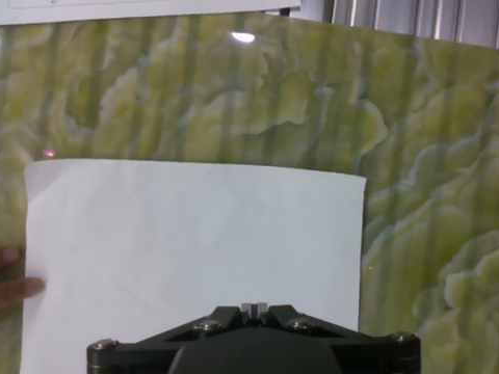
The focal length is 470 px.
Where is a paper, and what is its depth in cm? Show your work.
Location: (167, 239)
Endpoints: (26, 265), (359, 274)
Apparent size = √((359 - 26)² + (274 - 265)²) = 333 px
Actual size ≈ 29.7 cm
Distance from the camera = focal length × actual size / apparent size = 470 × 29.7 / 333 = 41.9 cm
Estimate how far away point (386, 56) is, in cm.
43.4
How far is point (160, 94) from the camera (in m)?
0.42
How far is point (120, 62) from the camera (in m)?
0.42
